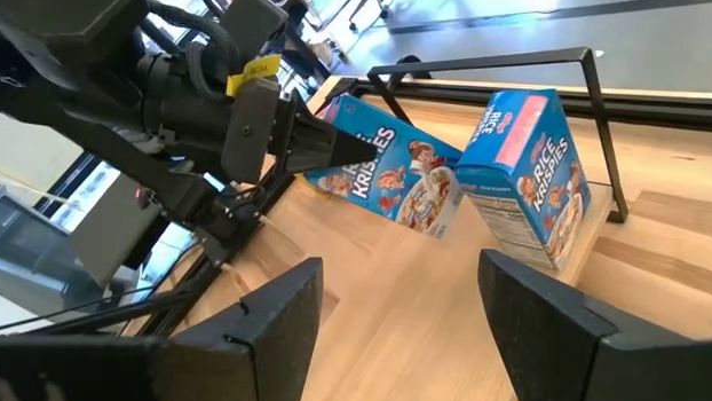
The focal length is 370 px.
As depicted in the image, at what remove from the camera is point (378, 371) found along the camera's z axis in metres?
0.33

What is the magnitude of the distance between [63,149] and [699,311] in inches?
136.39

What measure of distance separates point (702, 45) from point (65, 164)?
3.70 m

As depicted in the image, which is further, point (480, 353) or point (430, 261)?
point (430, 261)

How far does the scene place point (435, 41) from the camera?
253.8 centimetres

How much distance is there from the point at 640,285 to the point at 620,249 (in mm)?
35

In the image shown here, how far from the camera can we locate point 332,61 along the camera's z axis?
3072mm

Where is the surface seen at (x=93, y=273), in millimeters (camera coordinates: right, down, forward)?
(-659, 182, 937)

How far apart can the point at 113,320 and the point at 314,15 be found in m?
3.18

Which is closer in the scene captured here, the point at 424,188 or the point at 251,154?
the point at 251,154

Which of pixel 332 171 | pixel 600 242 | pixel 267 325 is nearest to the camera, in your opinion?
pixel 267 325

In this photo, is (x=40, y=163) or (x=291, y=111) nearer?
(x=291, y=111)

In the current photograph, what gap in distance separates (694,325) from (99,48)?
40.0 cm

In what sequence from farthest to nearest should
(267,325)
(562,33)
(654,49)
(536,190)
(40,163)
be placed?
(40,163)
(562,33)
(654,49)
(536,190)
(267,325)

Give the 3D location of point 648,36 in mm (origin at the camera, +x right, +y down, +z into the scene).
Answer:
(1185, -666, 1460)

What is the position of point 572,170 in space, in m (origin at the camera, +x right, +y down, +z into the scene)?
(0.156, -0.022, 0.262)

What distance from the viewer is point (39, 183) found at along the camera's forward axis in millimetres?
2697

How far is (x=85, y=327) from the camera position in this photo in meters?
0.59

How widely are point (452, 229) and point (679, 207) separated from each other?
0.615ft

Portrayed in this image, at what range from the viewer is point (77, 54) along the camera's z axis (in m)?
0.17

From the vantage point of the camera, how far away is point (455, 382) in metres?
0.28

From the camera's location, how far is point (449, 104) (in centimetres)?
56.3

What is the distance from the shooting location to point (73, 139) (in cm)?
47.4
